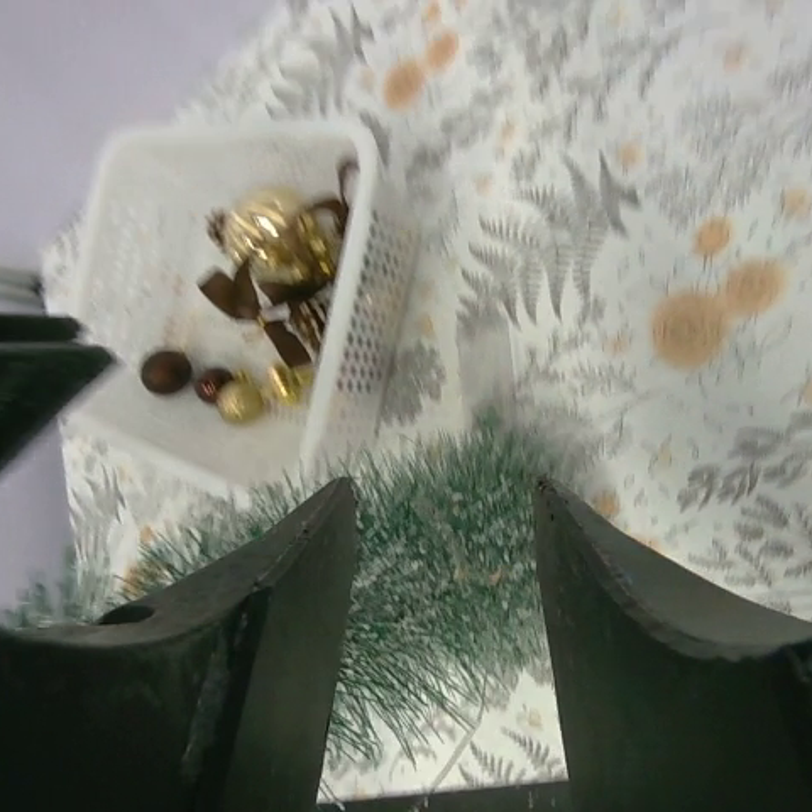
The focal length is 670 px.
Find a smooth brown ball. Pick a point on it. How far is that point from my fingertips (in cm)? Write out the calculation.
Where the fingertips would meet: at (440, 499), depth ≈ 14.9 cm
Smooth brown ball: at (164, 371), depth ≈ 62.0 cm
Forward = object depth − fingertip depth = 62.0 − 14.9 = 47.1 cm
Right of the fingertips ≈ -26.4 cm
Down from the fingertips ≈ -5.9 cm
Total distance = √(forward² + right² + down²) = √(47.1² + (-26.4)² + (-5.9)²) = 54.3 cm
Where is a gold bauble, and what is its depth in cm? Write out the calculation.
Location: (241, 401)
Opposite edges: (219, 412), (260, 391)
Apparent size = √((260 − 219)² + (412 − 391)²) = 46 px
True size ≈ 3.9 cm
Distance = focal length × true size ÷ apparent size = 670 × 3.9 ÷ 46 = 56.8 cm
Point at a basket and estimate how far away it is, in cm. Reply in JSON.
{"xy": [161, 181], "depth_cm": 61.7}
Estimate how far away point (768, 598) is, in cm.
35.5
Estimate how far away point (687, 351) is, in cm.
39.0
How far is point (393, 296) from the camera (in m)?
0.488
